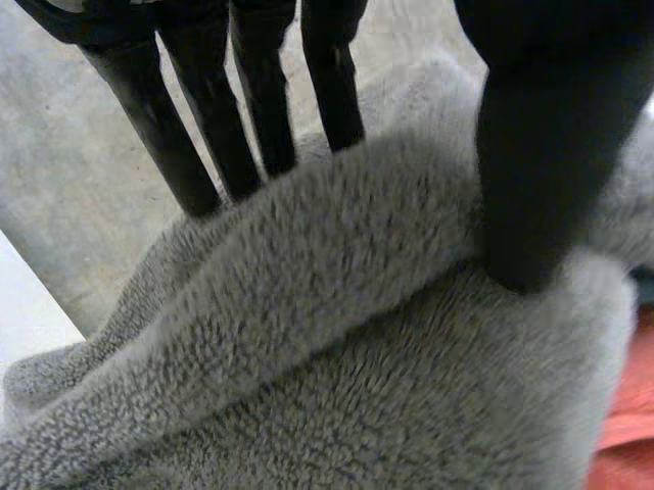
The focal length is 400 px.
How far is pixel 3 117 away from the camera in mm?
451

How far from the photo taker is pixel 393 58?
1.775ft

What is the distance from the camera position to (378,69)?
0.538 metres

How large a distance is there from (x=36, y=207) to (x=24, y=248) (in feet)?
0.174

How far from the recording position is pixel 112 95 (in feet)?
1.546

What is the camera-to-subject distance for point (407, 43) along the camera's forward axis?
0.540 m

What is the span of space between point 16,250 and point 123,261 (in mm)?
118

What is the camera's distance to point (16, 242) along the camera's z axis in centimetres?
47.9

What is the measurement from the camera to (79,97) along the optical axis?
1.521 ft

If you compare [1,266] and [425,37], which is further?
[425,37]

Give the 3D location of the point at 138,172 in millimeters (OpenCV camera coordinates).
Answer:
(-235, -95, 496)

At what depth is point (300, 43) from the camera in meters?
0.506

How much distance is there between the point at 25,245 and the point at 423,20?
58.6 cm

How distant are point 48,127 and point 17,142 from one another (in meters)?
0.038

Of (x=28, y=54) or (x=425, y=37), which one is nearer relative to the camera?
(x=28, y=54)

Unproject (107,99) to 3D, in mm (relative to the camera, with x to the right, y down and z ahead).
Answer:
(-261, -177, 471)

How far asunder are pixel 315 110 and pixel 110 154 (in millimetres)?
261

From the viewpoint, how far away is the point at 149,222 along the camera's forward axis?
1.677ft

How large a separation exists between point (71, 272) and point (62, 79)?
23.0cm

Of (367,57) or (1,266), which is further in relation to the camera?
(367,57)

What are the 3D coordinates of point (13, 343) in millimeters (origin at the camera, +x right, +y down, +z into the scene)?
(-315, 95, 398)
